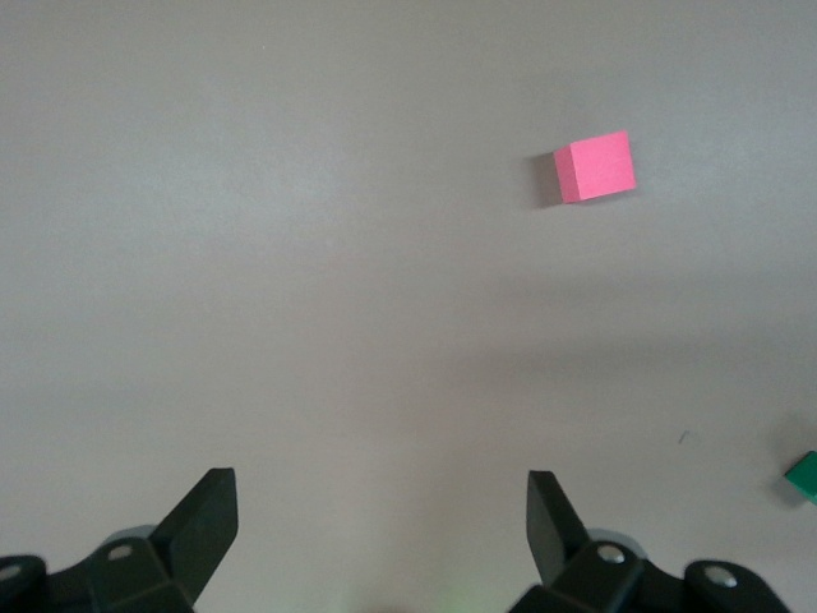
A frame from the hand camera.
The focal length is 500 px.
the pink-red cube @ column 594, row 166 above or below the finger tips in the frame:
Above
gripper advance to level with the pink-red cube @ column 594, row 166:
14.2 in
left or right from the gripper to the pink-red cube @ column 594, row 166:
Right
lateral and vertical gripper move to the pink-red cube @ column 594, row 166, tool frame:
Right 7.7 in; up 7.1 in
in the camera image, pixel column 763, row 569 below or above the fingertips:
Below
